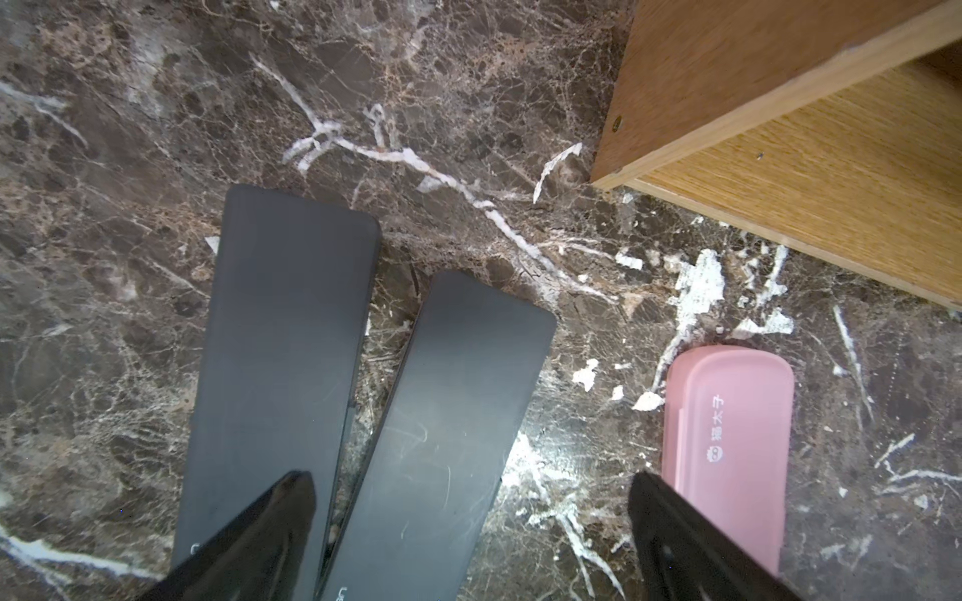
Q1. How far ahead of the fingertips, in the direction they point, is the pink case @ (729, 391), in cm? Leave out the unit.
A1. 9.3

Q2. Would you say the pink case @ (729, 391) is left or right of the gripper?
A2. right

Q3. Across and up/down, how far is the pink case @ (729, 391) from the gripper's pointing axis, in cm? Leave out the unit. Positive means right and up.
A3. 15.4, -4.8

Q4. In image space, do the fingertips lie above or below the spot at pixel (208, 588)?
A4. above

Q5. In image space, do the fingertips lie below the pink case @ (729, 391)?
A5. yes

